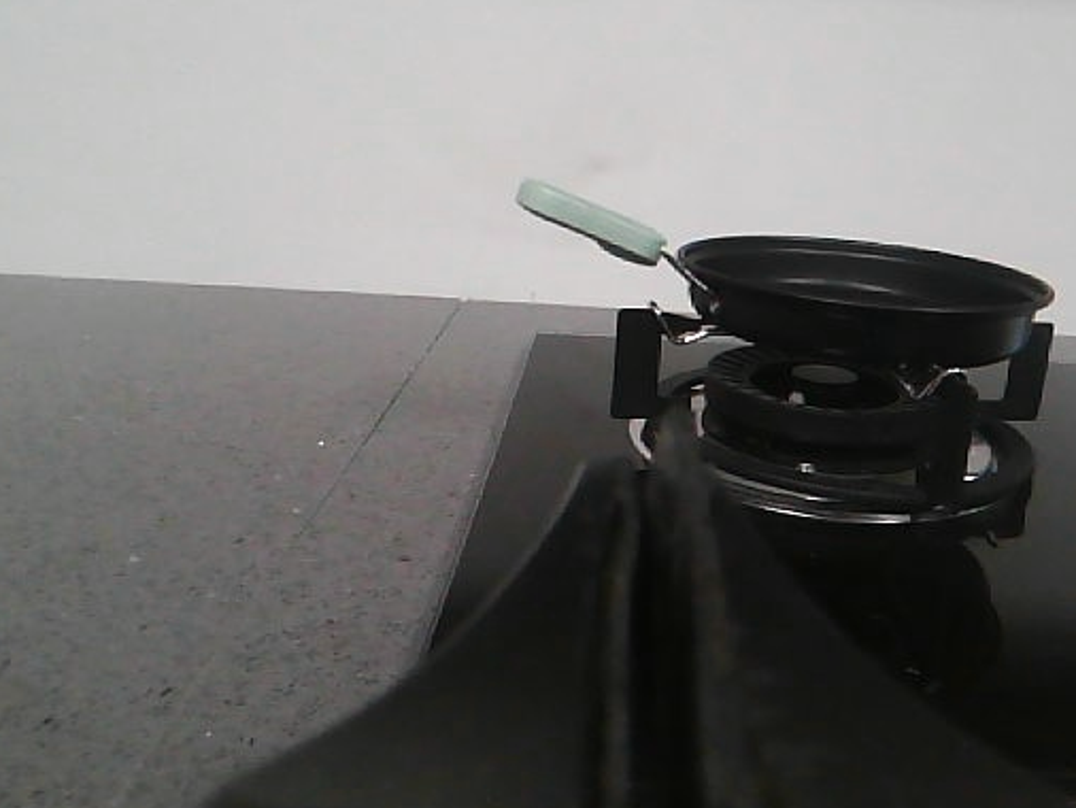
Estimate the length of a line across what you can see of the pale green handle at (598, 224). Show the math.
True size ≈ 6.6 cm
Edge pixels: (520, 185), (664, 257)
Size in the image = √((664 - 520)² + (257 - 185)²) = 161 px
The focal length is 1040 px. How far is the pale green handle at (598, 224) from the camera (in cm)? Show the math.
Distance = focal length · true size / size in the image = 1040 · 6.6 / 161 = 42.6 cm
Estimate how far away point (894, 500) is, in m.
0.41
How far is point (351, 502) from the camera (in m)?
0.41
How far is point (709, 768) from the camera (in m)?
0.06
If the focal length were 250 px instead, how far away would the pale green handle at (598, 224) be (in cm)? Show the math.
Distance = focal length · true size / size in the image = 250 · 6.6 / 161 = 10.2 cm
